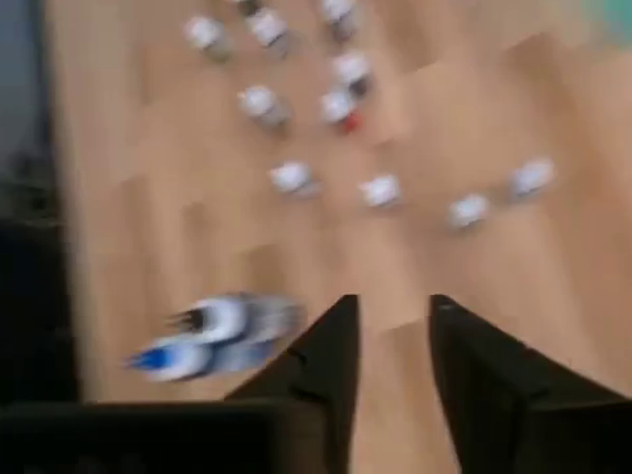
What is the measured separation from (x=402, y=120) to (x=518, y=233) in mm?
126

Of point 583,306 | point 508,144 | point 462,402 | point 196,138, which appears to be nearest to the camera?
point 462,402

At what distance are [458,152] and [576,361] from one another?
0.166 metres

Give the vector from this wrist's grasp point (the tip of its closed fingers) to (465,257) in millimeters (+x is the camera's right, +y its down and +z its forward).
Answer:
(88, -4, 192)

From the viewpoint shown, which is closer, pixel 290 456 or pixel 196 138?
pixel 290 456

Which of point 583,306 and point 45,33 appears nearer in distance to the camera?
point 583,306

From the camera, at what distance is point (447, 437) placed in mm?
285

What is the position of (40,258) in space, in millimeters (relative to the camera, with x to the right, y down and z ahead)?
(-300, 24, 490)

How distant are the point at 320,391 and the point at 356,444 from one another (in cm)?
28.5

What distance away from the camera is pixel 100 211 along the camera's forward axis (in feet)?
1.490

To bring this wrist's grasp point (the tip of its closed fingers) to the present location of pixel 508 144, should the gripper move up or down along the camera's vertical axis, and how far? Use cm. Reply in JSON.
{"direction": "up", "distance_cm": 8.7}

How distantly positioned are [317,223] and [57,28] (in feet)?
1.402

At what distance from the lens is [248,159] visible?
0.390 m

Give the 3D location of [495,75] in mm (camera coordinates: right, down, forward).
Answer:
(136, -122, 310)

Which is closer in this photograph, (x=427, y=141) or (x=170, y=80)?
(x=427, y=141)

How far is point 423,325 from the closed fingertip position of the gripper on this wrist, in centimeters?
21.0

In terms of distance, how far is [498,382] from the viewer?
6.1cm

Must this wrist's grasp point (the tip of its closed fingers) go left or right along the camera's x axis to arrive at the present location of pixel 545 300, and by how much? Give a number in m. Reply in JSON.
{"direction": "right", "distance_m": 0.134}

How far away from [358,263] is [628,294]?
0.184m

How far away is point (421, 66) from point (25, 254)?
453 millimetres

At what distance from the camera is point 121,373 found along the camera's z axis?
16.17 inches

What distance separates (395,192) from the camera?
1.050 ft

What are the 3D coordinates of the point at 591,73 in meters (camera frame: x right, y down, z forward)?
(0.195, -0.116, 0.283)

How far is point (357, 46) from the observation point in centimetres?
36.3

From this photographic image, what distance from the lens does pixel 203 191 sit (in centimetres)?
40.5

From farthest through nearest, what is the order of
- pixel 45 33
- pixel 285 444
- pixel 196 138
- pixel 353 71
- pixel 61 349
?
pixel 45 33, pixel 61 349, pixel 196 138, pixel 353 71, pixel 285 444

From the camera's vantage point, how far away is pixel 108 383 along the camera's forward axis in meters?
0.415
